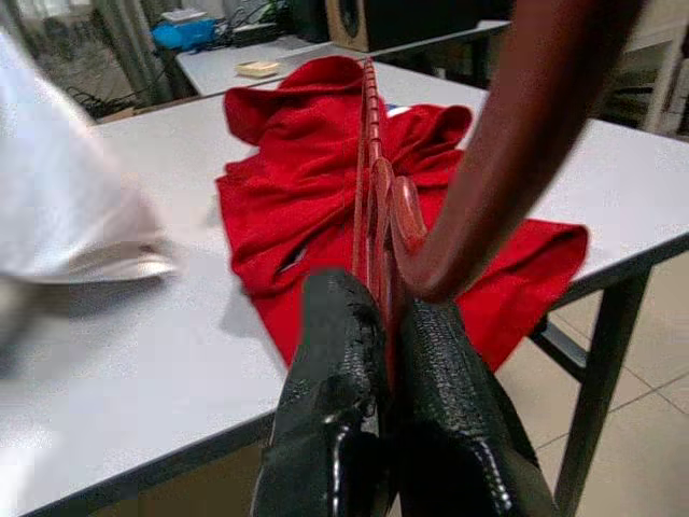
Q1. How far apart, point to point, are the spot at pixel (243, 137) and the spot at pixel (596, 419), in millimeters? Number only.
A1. 479

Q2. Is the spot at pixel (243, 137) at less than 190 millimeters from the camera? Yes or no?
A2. No.

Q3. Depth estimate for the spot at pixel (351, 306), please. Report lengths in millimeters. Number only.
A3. 70

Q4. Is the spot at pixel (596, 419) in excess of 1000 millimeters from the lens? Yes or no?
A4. No.

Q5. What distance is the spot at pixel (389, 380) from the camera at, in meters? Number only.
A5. 0.069

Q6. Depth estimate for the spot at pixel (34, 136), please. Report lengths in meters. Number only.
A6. 0.247

